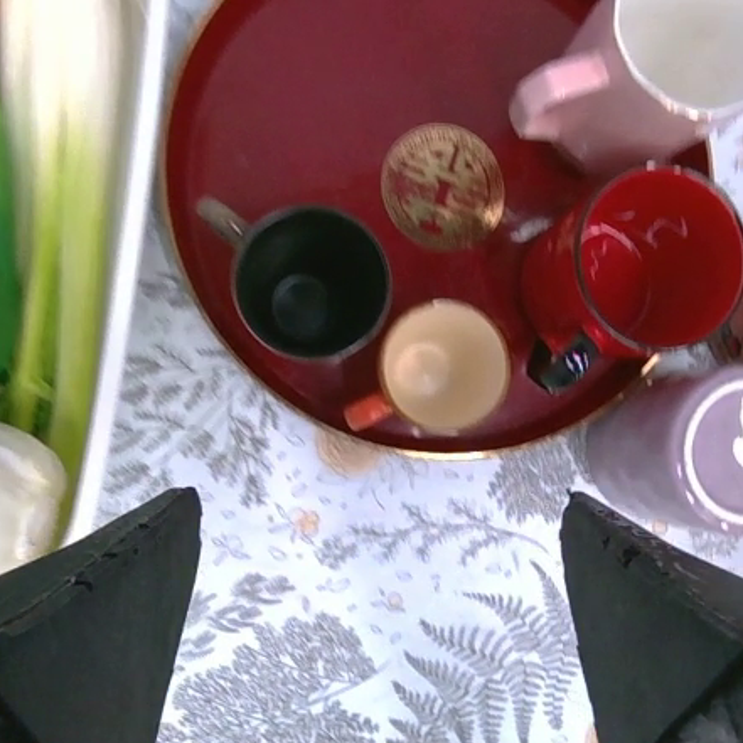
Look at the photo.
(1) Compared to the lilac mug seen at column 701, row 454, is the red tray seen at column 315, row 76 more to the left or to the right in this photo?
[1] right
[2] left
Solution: 2
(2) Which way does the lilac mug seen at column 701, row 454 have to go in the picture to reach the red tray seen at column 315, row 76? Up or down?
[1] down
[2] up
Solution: 2
